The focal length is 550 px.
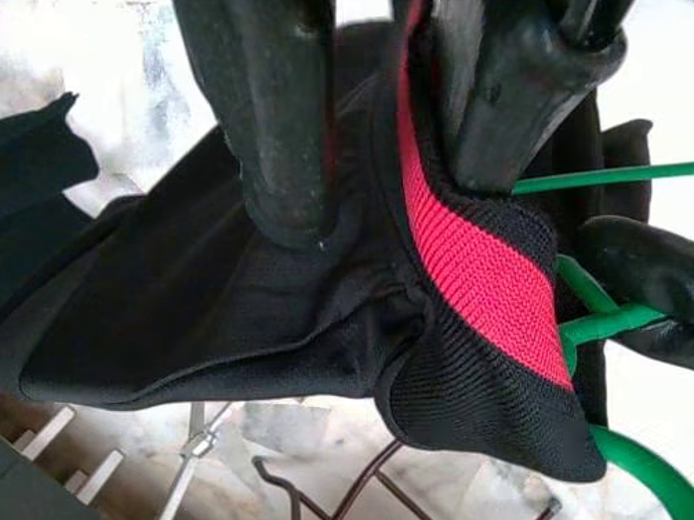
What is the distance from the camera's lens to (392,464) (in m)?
1.272

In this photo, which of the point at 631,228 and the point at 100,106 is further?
the point at 100,106

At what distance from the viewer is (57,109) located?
0.975 meters

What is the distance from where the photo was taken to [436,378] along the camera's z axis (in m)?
0.089

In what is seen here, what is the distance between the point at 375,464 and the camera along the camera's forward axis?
107.5 cm

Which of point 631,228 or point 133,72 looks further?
point 133,72

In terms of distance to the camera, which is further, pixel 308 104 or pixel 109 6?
pixel 109 6

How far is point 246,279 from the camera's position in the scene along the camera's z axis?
125 millimetres

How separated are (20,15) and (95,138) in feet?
0.734

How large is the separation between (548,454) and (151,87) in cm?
99.8

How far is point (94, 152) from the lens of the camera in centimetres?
105.0

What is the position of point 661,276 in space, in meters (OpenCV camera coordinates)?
(0.067, 0.004, 0.117)

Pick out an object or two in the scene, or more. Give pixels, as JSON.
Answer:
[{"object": "black shirt", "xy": [221, 301]}]

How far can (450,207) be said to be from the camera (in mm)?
74

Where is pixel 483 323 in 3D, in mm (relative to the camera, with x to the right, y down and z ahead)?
(19, 9, 77)

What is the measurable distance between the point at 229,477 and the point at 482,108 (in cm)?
156.1

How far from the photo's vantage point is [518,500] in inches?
48.53
